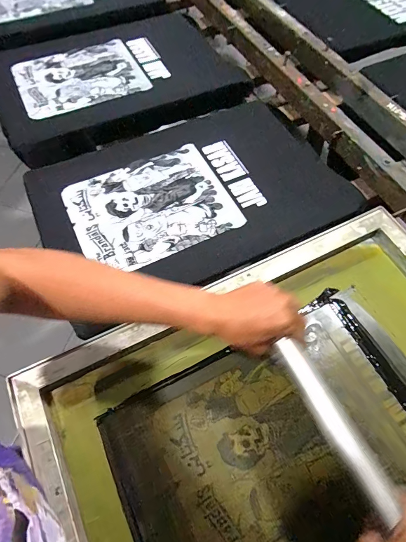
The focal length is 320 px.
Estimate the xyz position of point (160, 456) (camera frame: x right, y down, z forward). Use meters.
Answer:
(-0.060, 0.262, 0.455)

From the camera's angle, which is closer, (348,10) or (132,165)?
(132,165)

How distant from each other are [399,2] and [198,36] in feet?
2.264

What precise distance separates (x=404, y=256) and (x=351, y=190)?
0.226 meters

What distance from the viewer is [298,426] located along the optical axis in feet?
1.555

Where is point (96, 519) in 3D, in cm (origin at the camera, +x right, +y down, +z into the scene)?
(-14.2, 33.1, 42.7)

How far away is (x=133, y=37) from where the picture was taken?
0.983 metres

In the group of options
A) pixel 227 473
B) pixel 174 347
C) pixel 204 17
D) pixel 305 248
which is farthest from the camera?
pixel 204 17

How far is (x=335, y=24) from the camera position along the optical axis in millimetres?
1132

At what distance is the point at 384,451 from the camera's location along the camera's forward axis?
45.8cm

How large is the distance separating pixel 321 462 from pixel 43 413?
39.9cm

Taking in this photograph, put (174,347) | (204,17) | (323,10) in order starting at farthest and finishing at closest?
(323,10) > (204,17) > (174,347)

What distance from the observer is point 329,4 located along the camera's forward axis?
1.170 m

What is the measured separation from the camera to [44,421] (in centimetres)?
45.0

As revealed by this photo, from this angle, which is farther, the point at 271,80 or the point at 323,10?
the point at 323,10

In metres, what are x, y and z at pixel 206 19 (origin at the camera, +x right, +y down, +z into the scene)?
(0.011, -0.801, 1.038)

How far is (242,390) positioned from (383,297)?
0.312 metres

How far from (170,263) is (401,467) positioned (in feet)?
1.560

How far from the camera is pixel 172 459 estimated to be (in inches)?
17.85

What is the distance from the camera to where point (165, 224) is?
64.9 centimetres

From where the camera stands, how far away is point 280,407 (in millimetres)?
489

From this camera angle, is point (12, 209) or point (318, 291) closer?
point (318, 291)

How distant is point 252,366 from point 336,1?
4.466 ft
